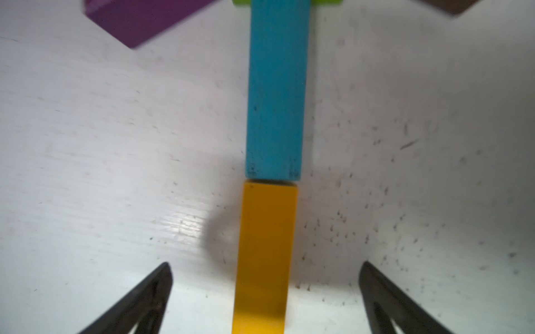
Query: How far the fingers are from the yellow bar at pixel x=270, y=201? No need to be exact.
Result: 0.03 metres in a straight line.
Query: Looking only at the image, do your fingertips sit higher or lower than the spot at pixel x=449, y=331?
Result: In the image, the fingertips appear higher than the spot at pixel x=449, y=331.
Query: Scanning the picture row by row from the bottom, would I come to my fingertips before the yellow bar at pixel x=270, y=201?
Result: Yes.
